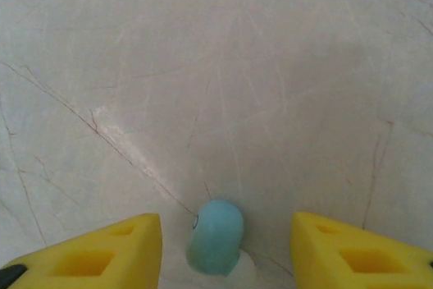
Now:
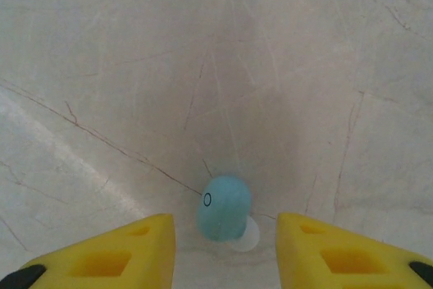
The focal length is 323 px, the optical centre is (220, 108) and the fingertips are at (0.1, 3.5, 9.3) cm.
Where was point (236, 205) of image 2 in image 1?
[224, 231]
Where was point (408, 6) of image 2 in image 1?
out of view
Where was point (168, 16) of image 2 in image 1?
[179, 35]
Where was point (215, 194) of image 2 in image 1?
[203, 217]
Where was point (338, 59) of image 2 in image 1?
[357, 81]
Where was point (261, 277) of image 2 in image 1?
out of view
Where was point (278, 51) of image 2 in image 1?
[286, 70]
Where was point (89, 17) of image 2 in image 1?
[115, 36]
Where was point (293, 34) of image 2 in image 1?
[303, 52]
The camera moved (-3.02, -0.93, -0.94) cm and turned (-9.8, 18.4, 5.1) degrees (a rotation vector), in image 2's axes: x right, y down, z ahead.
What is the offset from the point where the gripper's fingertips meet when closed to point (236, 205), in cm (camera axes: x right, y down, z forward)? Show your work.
In image 1: (224, 231)
Lens distortion: small
Corrected for the turn = (224, 231) rotated by (9.8, -18.4, -5.1) degrees = (128, 178)
Shift in x = 128 - 236 = -108 px
Pixels from centre = 128 - 220 = -92 px
Depth = (focal length × move right - pixels from centre × move ahead) / shift = (323 × (-3.02) - (-92) × (-0.94)) / (-108) = (-975.46 - 86.48) / (-108) = -1061.94 / (-108) = 9.8 cm
Right of the camera = (x - centre x) × depth / focal length = (236 - 220) × 9.8 / 323 = 0.5 cm
Down from the camera = (y - centre y) × depth / focal length = (205 - 108) × 9.8 / 323 = 2.9 cm
From the fingertips = (right, down, depth) - fingertips = (0.5, 2.9, 9.8) - (0.1, 3.5, 9.3) = (0.4, -0.6, 0.5) cm
Is that point where the fingertips would close? maybe
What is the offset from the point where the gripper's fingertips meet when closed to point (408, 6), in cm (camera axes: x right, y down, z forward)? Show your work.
In image 1: out of view, so can't triangulate
Depth by eye ≈ 9.7 cm
Right of the camera = (x - centre x) × depth / focal length = (408 - 220) × 9.7 / 323 = 5.6 cm
Down from the camera = (y - centre y) × depth / focal length = (6 - 108) × 9.7 / 323 = -3.1 cm
From the fingertips = (right, down, depth) - fingertips = (5.6, -3.1, 9.7) - (0.1, 3.5, 9.3) = (5.5, -6.6, 0.4) cm
Is that point where the fingertips would close? no
